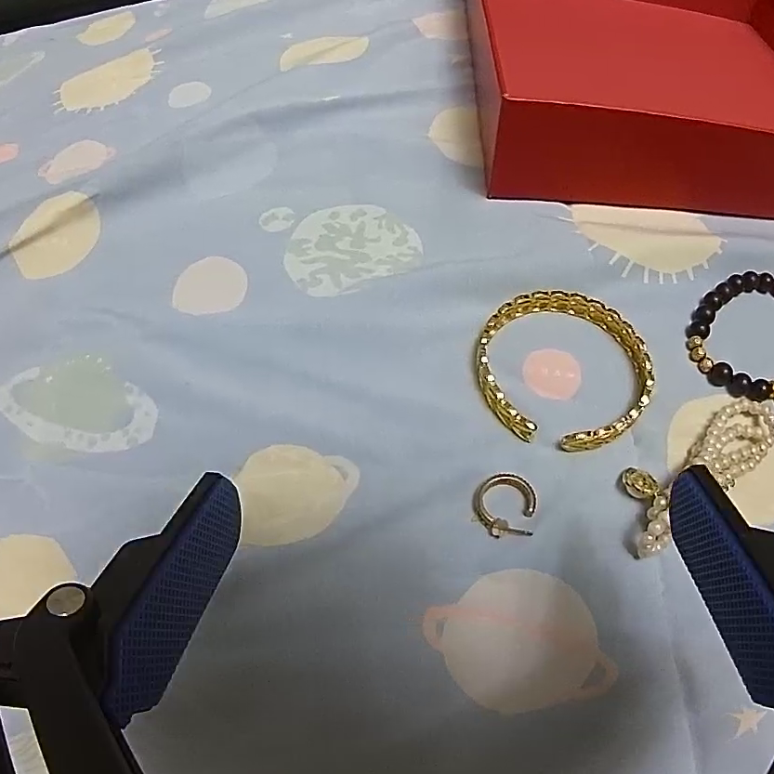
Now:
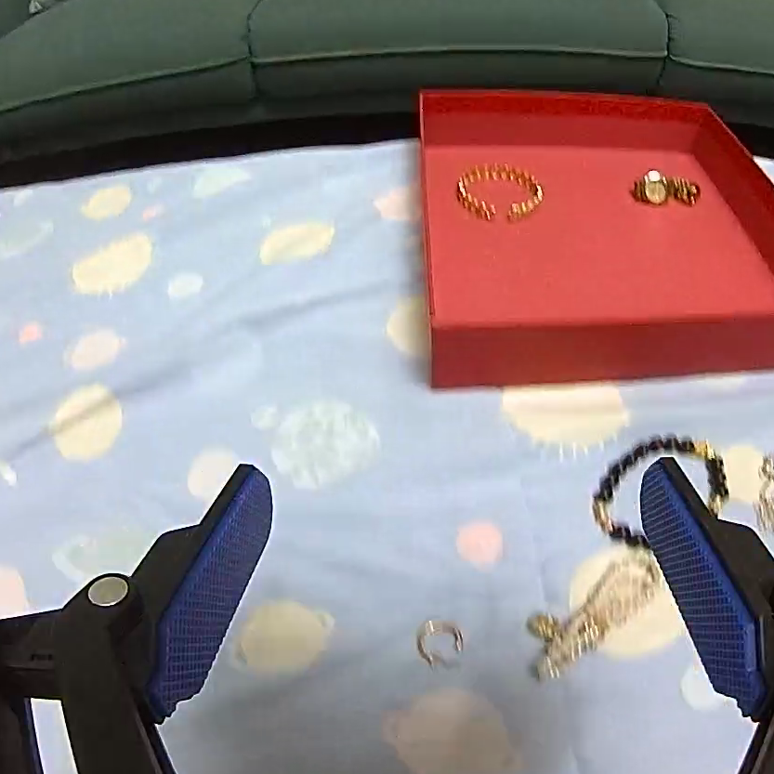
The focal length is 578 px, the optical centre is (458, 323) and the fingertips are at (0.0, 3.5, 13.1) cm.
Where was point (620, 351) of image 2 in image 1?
[702, 177]
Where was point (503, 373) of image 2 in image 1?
[571, 186]
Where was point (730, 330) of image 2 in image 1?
out of view
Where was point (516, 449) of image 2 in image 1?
[592, 265]
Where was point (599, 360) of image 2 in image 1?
[679, 186]
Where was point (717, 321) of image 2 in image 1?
out of view
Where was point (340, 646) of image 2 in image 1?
[369, 505]
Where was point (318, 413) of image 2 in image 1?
[344, 217]
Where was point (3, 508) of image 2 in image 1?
out of view
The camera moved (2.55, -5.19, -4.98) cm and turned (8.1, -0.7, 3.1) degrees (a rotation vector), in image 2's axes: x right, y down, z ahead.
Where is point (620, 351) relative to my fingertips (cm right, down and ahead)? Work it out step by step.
Match in image 1: (702, 177)
Lens distortion: too large to triangulate
Depth by eye: about 26.7 cm
Right of the camera: about 7.7 cm
Down from the camera: about 1.4 cm
From the fingertips = (right, down, depth) - fingertips = (7.7, 1.4, 26.7) - (0.0, 3.5, 13.1) = (7.7, -2.1, 13.6) cm
Would closing now pinch that exact spot? no
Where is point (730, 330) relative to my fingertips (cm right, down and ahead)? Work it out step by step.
Match in image 1: out of view, so can't triangulate
Depth by eye: about 26.3 cm
Right of the camera: about 13.5 cm
Down from the camera: about 0.4 cm
From the fingertips = (right, down, depth) - fingertips = (13.5, 0.4, 26.3) - (0.0, 3.5, 13.1) = (13.5, -3.1, 13.2) cm
Would closing now pinch that exact spot? no
